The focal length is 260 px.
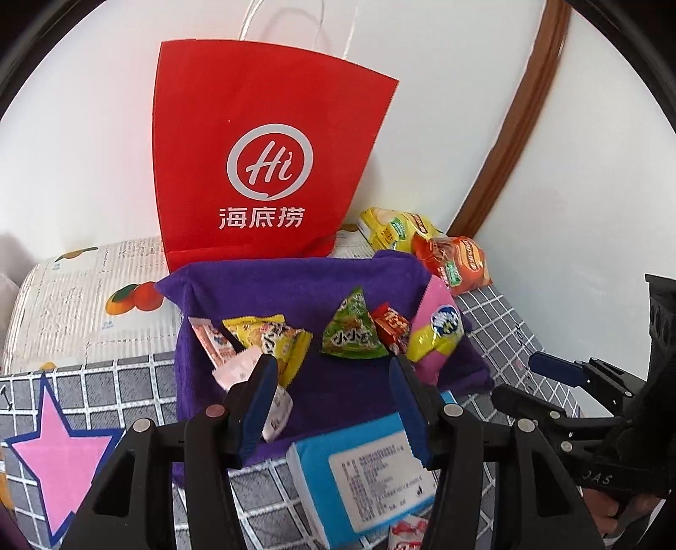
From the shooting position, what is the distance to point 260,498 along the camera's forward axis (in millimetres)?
161

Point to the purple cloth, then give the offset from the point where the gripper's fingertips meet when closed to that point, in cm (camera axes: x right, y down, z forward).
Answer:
(330,389), offset (-0.3, 6.2, 12.0)

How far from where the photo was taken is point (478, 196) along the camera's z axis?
0.582 meters

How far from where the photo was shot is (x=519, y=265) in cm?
55.1

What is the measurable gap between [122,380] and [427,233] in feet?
1.707

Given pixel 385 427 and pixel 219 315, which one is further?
pixel 219 315

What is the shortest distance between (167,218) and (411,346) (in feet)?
0.951

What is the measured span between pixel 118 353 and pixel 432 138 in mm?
603

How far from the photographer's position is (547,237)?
0.465m

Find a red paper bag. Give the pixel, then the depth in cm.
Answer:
(262,152), 20.8 cm

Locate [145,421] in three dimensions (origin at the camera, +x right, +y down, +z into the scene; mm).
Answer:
(-61, 42, 61)

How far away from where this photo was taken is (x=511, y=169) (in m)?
0.500

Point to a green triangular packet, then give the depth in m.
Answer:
[353, 334], 0.271 m

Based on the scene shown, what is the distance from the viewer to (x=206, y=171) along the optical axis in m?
0.199

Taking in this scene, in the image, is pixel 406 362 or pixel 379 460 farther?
pixel 379 460

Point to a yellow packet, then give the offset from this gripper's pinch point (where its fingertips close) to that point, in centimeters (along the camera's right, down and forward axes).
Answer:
(271, 339), offset (-5.3, 0.4, 8.7)

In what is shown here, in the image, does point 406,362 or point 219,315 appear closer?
point 406,362

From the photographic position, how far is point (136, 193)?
0.264 meters

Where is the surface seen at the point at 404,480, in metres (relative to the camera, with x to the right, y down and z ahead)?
(0.054, 0.140, 0.154)

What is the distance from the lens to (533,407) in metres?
0.107

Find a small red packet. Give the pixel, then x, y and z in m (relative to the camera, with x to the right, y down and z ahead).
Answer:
(391, 328), at (0.069, 0.041, 0.301)

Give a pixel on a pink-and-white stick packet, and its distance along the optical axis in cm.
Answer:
[209,343], 20.8 cm

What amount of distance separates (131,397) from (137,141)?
297mm
